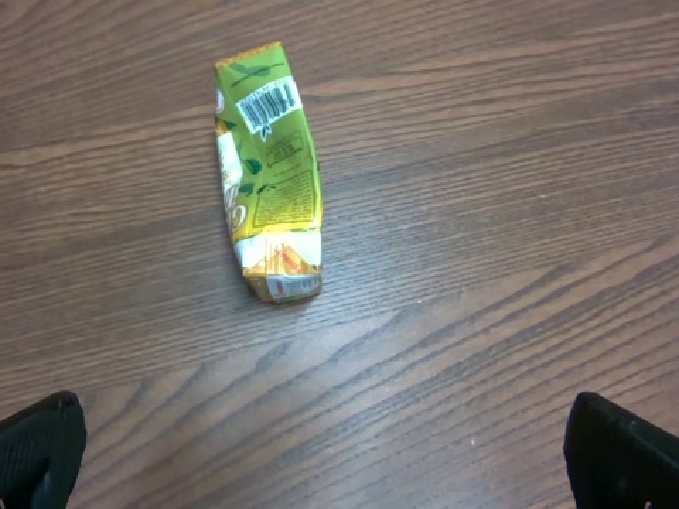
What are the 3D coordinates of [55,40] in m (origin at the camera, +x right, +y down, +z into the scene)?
(-0.196, -0.148, 0.306)

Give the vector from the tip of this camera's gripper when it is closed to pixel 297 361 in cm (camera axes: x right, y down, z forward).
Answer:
(-1.8, 2.7, 16.6)

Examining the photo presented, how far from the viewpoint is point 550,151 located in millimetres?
316

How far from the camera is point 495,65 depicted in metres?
0.332

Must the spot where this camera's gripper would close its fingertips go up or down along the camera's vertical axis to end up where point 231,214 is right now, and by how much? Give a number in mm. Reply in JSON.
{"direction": "up", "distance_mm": 55}

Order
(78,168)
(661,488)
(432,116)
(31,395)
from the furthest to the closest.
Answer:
(432,116) → (78,168) → (31,395) → (661,488)

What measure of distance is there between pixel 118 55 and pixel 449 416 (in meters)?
0.316

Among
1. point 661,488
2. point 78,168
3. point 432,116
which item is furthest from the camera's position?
point 432,116

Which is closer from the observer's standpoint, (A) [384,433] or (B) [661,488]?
(B) [661,488]

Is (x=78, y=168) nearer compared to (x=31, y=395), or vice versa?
(x=31, y=395)

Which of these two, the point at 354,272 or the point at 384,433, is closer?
the point at 384,433

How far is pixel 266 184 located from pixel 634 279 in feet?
0.776

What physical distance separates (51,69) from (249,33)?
13.7 cm

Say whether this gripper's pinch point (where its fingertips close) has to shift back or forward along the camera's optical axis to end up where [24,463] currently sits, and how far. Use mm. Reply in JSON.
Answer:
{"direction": "back", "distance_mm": 26}

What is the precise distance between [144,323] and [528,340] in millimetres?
225

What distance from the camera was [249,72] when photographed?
242 mm

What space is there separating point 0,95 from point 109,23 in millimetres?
88

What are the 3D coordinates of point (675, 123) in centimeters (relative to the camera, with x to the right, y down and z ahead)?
(23.6, -9.2, 33.2)

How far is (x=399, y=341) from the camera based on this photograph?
0.270 m

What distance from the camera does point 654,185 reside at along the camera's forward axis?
0.316 metres

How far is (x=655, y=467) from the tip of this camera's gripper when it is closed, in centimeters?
5.8

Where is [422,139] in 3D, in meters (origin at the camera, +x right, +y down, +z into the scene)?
(0.055, -0.077, 0.310)

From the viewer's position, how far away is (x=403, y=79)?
322 mm

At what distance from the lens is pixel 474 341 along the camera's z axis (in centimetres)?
27.5

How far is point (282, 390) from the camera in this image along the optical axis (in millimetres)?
256

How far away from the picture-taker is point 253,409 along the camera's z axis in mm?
252

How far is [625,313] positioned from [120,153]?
331 millimetres
